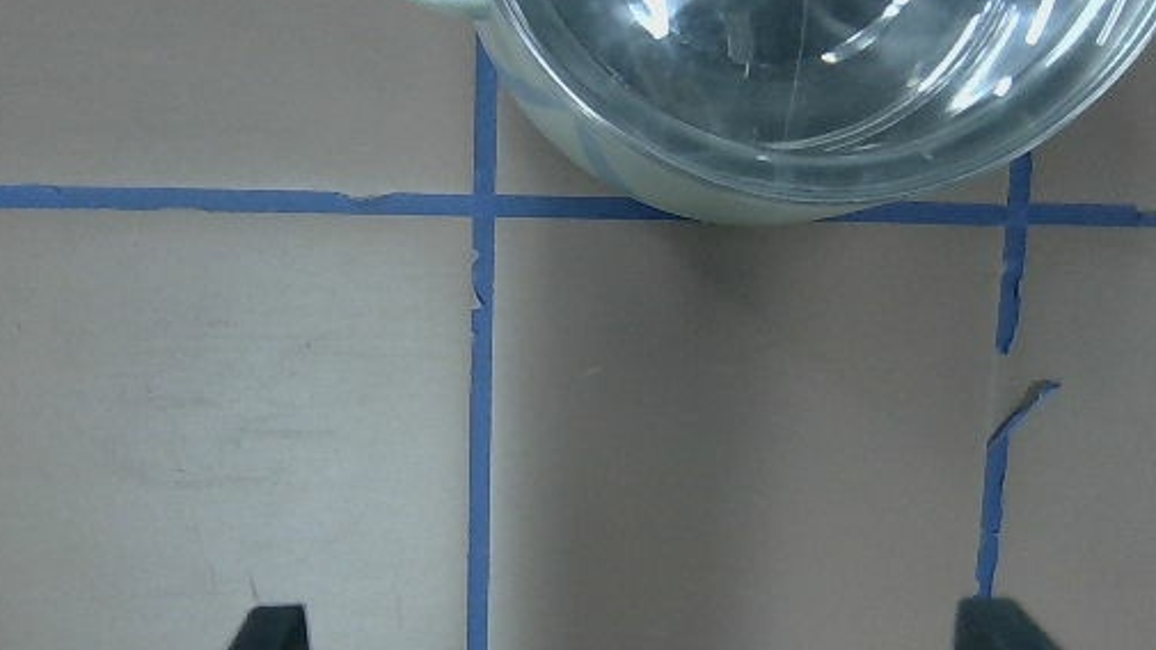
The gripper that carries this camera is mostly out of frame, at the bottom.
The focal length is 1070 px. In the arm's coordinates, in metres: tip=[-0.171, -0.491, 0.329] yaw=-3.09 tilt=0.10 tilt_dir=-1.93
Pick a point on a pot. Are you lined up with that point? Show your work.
Pot: at (758, 21)
Going straight down, the gripper lands at: (566, 373)
Gap right in the image ~ 0.080 m
Gap up in the image ~ 0.146 m
Image right, in the arm's axes = (cos(yaw), sin(yaw)) = (cos(-3.09), sin(-3.09)) = (-0.999, -0.052)
Image up, in the arm's axes = (-sin(yaw), cos(yaw)) = (0.052, -0.999)
Move = gap right * image right + gap up * image up = 0.080 * (-0.999, -0.052) + 0.146 * (0.052, -0.999) = (-0.072, -0.150) m
Goal = tip + move = (-0.171, -0.491) + (-0.072, -0.150) = (-0.243, -0.641) m
Distance to move = sqrt((-0.072)**2 + (-0.150)**2) = 0.166 m
Lined up (within 0.02 m)? 0.166 >= 0.02, so no
